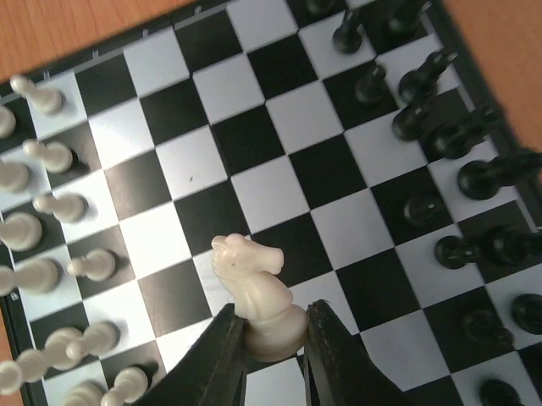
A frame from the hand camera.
Using depth, how far is point (478, 249) from point (251, 370)? (Unit: centimetres) Leave out the unit.
11.6
Is it point (334, 28) or point (204, 353) that's closer to the camera?
point (204, 353)
How far do you reckon point (189, 213) is from point (334, 28)? (Unit: centimetres) Leave out the unit.
12.7
What's the camera depth reading for point (500, 364)? (Unit: centimetres) Leave out the unit.
15.1
Which one is closer to the lens, point (412, 317) or point (478, 249), in this image?
point (478, 249)
What depth does the camera see point (189, 213) at? (Unit: centimetres) Leave out the unit.
17.3
How far does the camera sit from point (251, 370)? (Unit: centimetres) Leave out the unit.
16.0
Estimate the real-world distance between point (412, 317) and point (500, 364). (Unit: centimetres) Leave out the unit.
4.3
